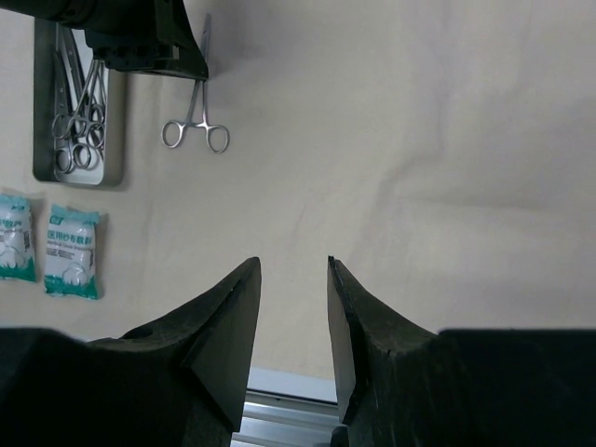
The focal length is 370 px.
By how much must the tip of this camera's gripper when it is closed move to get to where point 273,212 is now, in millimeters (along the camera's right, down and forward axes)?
(-28, -28, 226)

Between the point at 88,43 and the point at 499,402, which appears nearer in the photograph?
the point at 499,402

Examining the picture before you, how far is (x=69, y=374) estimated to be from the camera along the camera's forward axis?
0.04m

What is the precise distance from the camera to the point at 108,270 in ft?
1.34

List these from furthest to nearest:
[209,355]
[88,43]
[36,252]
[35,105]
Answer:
[36,252], [35,105], [88,43], [209,355]

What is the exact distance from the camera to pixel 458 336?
0.110ft

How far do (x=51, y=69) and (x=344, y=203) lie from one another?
1.158ft

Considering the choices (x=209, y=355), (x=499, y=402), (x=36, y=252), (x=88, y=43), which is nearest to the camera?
(x=499, y=402)

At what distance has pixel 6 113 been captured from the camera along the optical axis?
416 mm

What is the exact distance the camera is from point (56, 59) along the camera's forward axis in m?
0.40

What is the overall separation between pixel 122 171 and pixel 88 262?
4.12 inches

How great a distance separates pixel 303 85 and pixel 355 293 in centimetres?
30.0

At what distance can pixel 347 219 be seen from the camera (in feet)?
1.19

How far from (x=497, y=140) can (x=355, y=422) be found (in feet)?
1.09

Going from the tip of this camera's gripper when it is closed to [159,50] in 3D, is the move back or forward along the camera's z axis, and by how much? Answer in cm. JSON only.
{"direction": "forward", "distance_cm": 12.6}

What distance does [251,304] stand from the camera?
13.4 centimetres

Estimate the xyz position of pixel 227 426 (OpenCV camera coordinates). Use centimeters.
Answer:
(-2.0, 5.3, 9.5)

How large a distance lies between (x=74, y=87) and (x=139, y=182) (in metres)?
0.13

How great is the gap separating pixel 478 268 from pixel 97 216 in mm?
398

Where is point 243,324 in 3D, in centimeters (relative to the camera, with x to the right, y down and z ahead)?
(-2.0, 3.3, 11.6)

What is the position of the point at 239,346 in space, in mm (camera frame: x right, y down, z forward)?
(-20, 38, 111)

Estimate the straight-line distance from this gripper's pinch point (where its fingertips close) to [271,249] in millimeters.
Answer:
230

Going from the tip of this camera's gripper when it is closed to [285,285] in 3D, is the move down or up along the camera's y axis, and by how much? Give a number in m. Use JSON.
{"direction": "down", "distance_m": 0.047}

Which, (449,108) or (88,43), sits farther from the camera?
(449,108)

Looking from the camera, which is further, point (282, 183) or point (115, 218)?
point (115, 218)

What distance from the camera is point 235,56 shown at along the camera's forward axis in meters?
0.37

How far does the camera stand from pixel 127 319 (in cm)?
41.0
